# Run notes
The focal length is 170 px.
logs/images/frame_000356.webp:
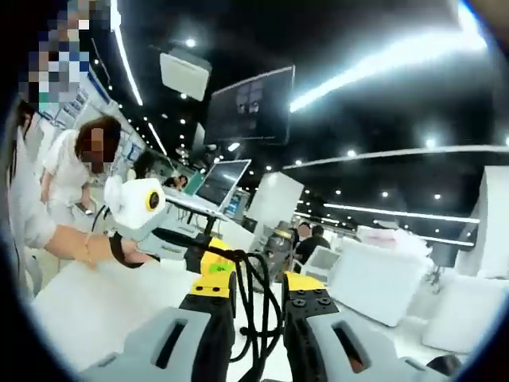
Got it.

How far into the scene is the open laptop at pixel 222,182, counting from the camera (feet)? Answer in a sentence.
It's roughly 2.4 feet from the lens.
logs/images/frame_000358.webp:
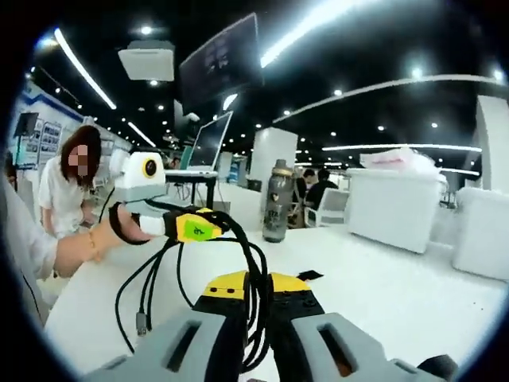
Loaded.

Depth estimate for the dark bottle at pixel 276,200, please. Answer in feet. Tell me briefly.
About 1.6 feet.
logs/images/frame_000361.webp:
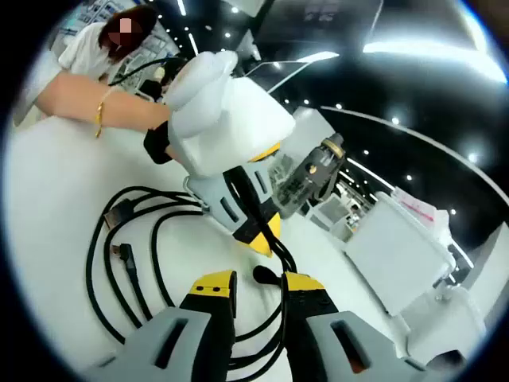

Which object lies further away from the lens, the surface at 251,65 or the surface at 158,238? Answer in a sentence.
The surface at 251,65 lies farther out.
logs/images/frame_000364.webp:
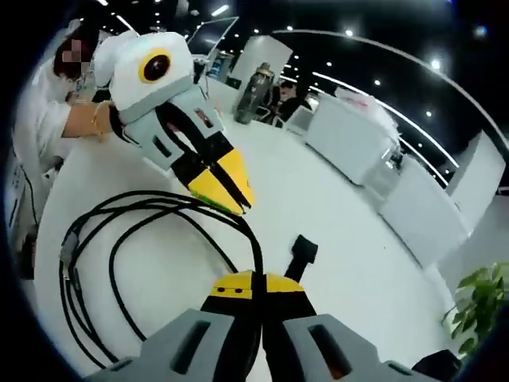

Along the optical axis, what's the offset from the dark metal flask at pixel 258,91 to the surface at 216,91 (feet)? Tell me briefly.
About 4.4 feet.
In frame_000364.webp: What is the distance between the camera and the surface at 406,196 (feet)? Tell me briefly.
1.4 feet or so.
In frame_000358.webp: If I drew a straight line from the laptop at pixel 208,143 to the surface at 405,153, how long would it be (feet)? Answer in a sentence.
They're about 2.5 feet apart.
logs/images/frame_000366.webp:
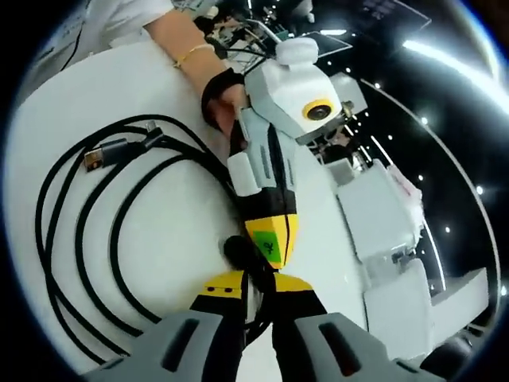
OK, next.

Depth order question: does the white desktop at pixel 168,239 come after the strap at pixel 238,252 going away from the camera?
No.
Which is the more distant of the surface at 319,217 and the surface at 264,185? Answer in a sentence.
The surface at 319,217 lies farther out.
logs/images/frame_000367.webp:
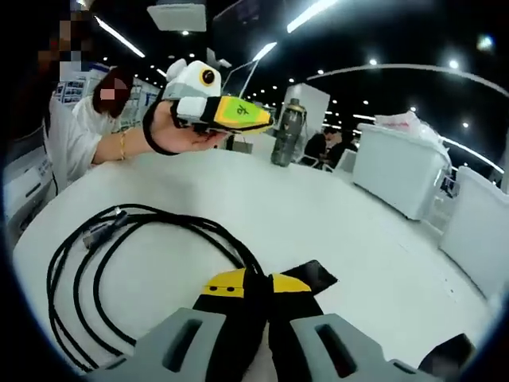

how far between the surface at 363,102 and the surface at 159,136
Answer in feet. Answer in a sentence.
They're about 18.5 feet apart.
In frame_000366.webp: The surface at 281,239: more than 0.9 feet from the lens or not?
No.
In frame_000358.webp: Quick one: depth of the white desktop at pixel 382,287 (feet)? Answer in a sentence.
The camera is 0.8 feet from the white desktop at pixel 382,287.
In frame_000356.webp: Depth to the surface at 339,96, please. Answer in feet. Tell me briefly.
Approximately 6.9 feet.
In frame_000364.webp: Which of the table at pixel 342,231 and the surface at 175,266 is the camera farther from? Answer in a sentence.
The table at pixel 342,231 is more distant.
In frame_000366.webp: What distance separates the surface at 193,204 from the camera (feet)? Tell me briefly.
0.4 feet, roughly.
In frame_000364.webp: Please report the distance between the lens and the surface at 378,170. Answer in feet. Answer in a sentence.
Its depth is about 2.1 feet.
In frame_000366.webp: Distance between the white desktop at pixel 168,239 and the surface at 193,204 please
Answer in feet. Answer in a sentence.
The distance is about 0.1 feet.
